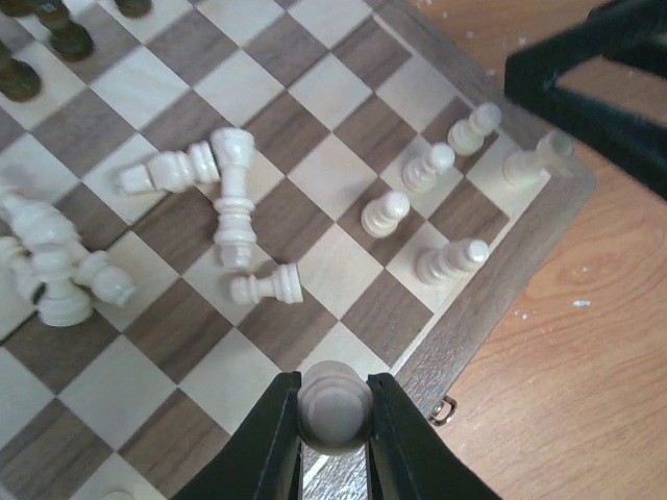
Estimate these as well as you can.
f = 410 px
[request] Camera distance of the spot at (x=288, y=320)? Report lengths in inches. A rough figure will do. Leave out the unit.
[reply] 7
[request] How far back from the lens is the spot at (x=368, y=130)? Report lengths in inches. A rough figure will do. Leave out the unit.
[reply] 8
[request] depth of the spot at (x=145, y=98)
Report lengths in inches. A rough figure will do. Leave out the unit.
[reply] 7
